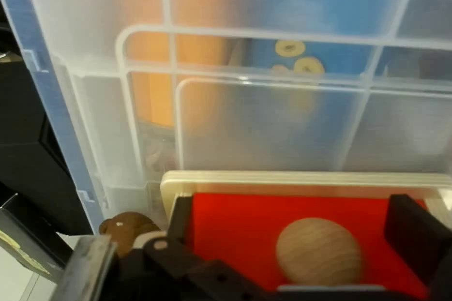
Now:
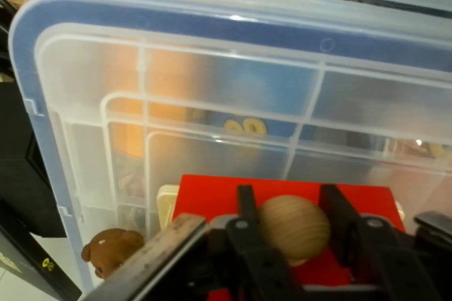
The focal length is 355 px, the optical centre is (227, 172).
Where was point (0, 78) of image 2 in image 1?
[7, 58]
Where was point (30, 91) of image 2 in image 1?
[28, 39]
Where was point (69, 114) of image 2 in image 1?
[78, 64]
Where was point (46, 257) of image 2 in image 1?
hidden
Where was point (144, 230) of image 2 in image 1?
hidden
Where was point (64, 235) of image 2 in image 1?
[89, 228]
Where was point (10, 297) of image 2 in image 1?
out of view
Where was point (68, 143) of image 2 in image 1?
[81, 106]
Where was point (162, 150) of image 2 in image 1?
[197, 105]
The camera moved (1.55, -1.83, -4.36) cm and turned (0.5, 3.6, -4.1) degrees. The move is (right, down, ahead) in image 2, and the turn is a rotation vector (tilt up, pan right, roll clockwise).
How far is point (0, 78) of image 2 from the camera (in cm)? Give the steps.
Same point in image 1: (7, 58)
Lens distortion: small
Corrected for the turn = (7, 58) rotated by (-0.5, -3.6, 4.1) degrees = (-15, 40)
Disparity in y = 40 - 78 = -38 px
Pixels from centre = 40 - 172 = -132 px
Depth = (focal length · move down - pixels from centre · move ahead) / disparity = (355 · (-1.83) - (-132) · (-4.36)) / (-38) = (-649.65 - 575.52) / (-38) = -1225.17 / (-38) = 32.2 cm
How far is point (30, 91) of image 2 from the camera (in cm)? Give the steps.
Same point in image 1: (28, 39)
Lens distortion: small
Corrected for the turn = (28, 39) rotated by (-0.5, -3.6, 4.1) degrees = (9, 22)
Disparity in y = 22 - 91 = -69 px
Pixels from centre = 22 - 172 = -150 px
Depth = (focal length · move down - pixels from centre · move ahead) / disparity = (355 · (-1.83) - (-150) · (-4.36)) / (-69) = (-649.65 - 654) / (-69) = -1303.65 / (-69) = 18.9 cm
